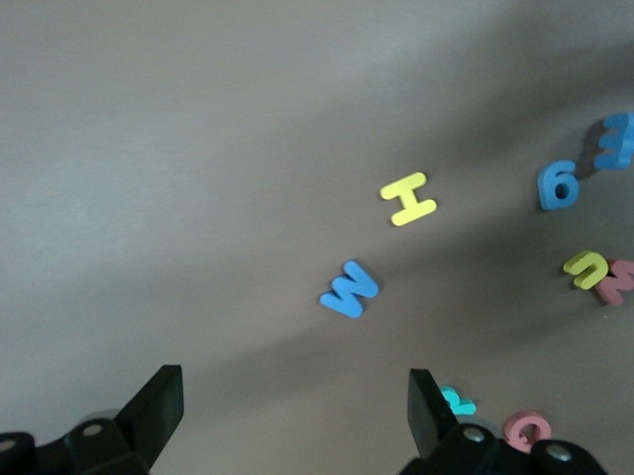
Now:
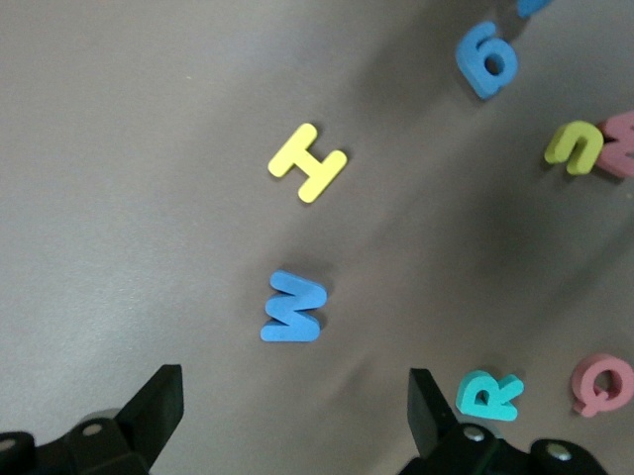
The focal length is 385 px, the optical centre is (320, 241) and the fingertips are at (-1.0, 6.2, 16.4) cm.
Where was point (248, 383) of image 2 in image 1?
[291, 326]
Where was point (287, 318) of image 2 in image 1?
[344, 295]
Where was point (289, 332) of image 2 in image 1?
[340, 305]
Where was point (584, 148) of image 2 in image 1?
[592, 273]
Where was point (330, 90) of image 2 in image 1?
[447, 156]
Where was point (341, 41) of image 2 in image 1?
[469, 128]
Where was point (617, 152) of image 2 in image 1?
[612, 285]
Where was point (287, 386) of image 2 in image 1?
[319, 341]
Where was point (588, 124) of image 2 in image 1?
[602, 258]
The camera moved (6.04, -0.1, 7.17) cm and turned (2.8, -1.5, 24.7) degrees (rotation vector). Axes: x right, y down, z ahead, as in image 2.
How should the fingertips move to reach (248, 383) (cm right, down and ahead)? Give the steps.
Same point in image 1: (291, 326)
Lens distortion: small
With the camera's turn undone = (291, 326) rotated by (-2.8, 1.5, -24.7) degrees = (343, 348)
Disparity in x = 343 − 248 = 95 px
Pixels from centre = 343 − 320 = 23 px
Depth = (focal length × move right − pixels from centre × move ahead) ÷ disparity = (385 × 6.04 − 23 × 7.17) ÷ 95 = (2325.4 − 164.91) ÷ 95 = 2160.49 ÷ 95 = 22.7 cm
Right of the camera = (x − centre x) × depth ÷ focal length = (248 − 320) × 22.7 ÷ 385 = -4.2 cm
Down from the camera = (y − centre y) × depth ÷ focal length = (383 − 241) × 22.7 ÷ 385 = 8.4 cm
Offset = (right, down, depth) − fingertips = (-4.2, 8.4, 22.7) − (-1.0, 6.2, 16.4) = (-3.2, 2.2, 6.3) cm
Between the fingers? no
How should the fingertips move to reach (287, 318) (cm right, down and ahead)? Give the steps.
Same point in image 1: (344, 295)
Lens distortion: small
With the camera's turn undone = (344, 295) rotated by (-2.8, 1.5, -24.7) degrees = (379, 297)
Disparity in x = 379 − 287 = 92 px
Pixels from centre = 379 − 320 = 59 px
Depth = (focal length × move right − pixels from centre × move ahead) ÷ disparity = (385 × 6.04 − 59 × 7.17) ÷ 92 = (2325.4 − 423.03) ÷ 92 = 1902.37 ÷ 92 = 20.7 cm
Right of the camera = (x − centre x) × depth ÷ focal length = (287 − 320) × 20.7 ÷ 385 = -1.8 cm
Down from the camera = (y − centre y) × depth ÷ focal length = (318 − 241) × 20.7 ÷ 385 = 4.1 cm
Offset = (right, down, depth) − fingertips = (-1.8, 4.1, 20.7) − (-1.0, 6.2, 16.4) = (-0.8, -2.1, 4.3) cm
Between the fingers? no
